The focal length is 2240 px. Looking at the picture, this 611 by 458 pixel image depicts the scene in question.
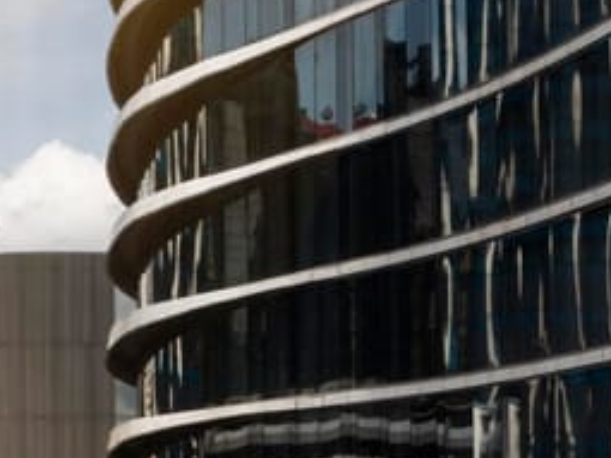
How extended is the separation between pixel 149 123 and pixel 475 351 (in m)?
15.2

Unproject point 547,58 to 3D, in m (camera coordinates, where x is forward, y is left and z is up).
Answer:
(41.37, -4.43, 3.12)

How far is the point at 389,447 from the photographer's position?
47.6 metres

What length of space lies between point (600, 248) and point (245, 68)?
46.0 ft

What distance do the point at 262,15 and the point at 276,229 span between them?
487cm

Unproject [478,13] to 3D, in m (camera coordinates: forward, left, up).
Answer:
(44.28, -3.39, 4.24)

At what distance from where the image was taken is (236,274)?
172 feet

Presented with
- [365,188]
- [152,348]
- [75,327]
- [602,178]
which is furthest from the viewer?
[75,327]

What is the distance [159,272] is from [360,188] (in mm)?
9963

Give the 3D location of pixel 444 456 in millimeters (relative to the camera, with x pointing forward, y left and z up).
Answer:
(46067, -2835, -4652)

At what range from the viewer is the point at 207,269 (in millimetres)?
53488

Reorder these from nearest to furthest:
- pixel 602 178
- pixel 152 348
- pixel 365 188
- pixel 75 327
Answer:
pixel 602 178, pixel 365 188, pixel 152 348, pixel 75 327

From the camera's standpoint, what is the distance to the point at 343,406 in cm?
4828

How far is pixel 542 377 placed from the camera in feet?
136

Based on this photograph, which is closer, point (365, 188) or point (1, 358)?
point (365, 188)

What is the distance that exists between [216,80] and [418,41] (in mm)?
6997

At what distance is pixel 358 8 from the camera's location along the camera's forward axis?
4789 cm

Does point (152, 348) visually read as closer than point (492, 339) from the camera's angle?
No

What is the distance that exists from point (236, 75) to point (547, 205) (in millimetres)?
12428

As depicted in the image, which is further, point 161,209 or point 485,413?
point 161,209

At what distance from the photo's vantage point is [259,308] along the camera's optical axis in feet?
168

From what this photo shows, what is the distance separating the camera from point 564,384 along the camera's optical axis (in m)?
40.7

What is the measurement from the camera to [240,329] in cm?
5229
